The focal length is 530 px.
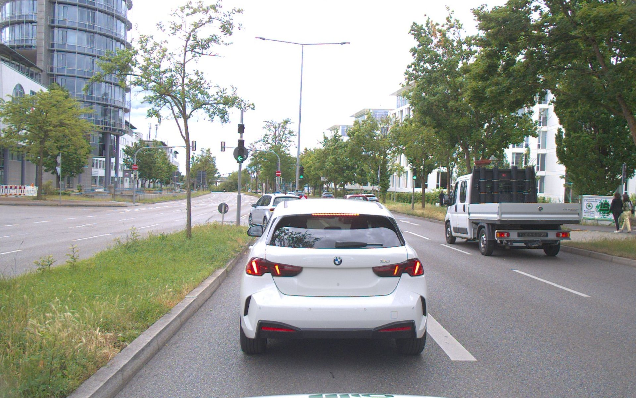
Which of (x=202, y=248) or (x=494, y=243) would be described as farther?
(x=494, y=243)

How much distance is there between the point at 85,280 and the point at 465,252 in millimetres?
10315

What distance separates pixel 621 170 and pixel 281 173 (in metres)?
34.6

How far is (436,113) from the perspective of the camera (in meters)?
29.9

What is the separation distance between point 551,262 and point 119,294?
10.1 meters

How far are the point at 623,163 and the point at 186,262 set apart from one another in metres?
29.3

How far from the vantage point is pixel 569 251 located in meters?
13.6

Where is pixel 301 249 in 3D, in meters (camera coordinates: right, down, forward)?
(-0.19, 0.45, 4.68)

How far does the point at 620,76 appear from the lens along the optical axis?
16.6m

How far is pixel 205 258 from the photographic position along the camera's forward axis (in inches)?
413

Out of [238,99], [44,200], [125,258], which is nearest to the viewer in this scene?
[125,258]

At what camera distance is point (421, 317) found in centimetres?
464

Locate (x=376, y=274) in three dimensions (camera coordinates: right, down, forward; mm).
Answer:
(460, 654, 4649)

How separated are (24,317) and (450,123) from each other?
90.3 feet

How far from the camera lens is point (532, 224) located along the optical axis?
12.6 meters

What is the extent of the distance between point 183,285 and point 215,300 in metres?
0.51

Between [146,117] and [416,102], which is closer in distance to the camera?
[146,117]

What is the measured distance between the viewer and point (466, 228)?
16.0 meters

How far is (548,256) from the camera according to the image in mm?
14042

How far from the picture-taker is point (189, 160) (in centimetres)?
1375

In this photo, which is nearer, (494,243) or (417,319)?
(417,319)

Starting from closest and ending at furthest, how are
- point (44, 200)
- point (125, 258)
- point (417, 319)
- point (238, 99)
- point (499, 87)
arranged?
point (417, 319) < point (125, 258) < point (238, 99) < point (499, 87) < point (44, 200)

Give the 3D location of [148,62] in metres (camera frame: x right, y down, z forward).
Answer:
(-3.99, -2.88, 12.18)
